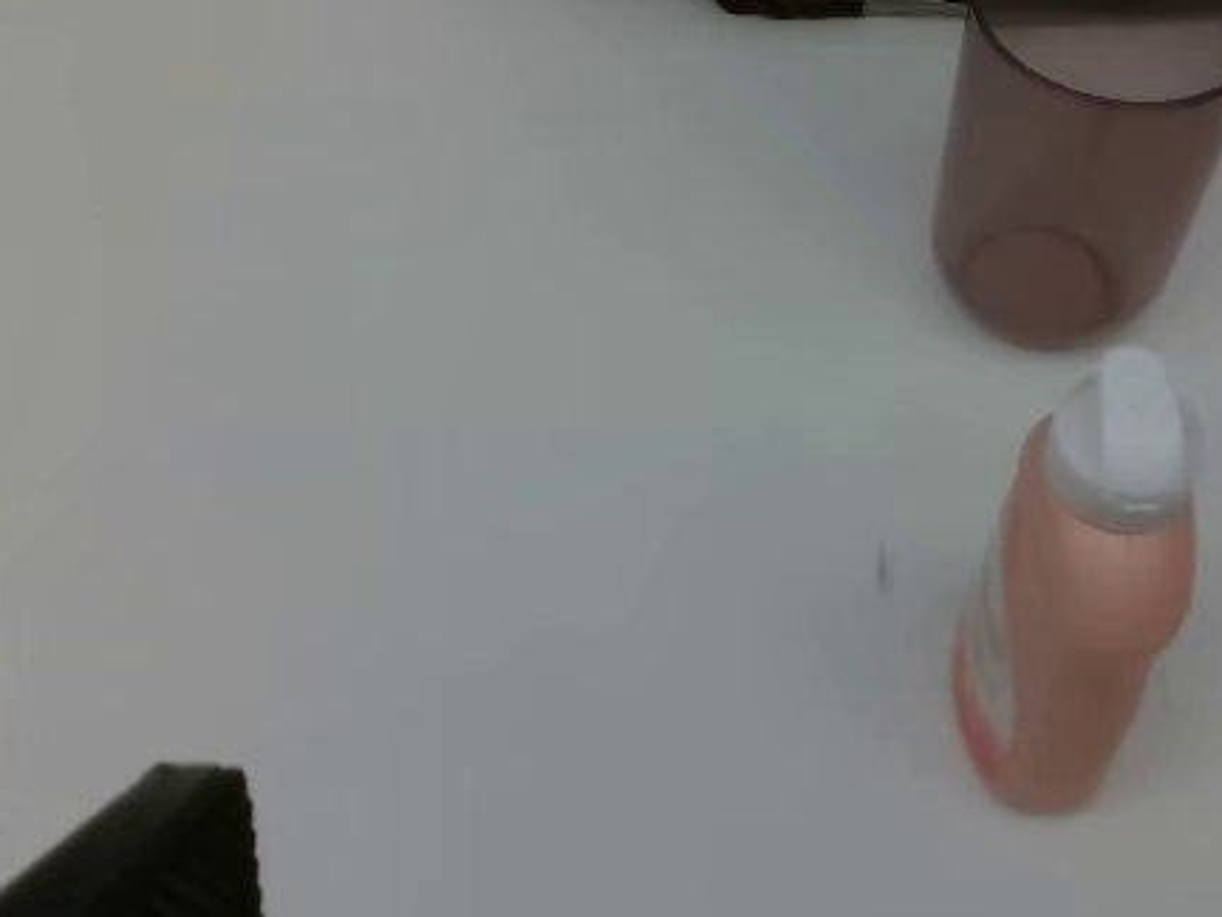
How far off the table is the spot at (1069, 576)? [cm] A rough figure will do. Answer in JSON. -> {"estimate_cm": 11}
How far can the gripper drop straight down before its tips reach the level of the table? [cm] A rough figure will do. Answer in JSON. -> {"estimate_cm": 26}
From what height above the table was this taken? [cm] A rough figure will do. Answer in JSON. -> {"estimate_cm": 38}
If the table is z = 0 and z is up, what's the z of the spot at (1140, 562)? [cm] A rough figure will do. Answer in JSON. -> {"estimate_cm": 11}
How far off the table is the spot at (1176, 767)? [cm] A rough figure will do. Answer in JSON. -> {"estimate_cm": 0}
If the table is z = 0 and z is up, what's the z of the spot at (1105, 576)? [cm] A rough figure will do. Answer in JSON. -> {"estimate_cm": 11}
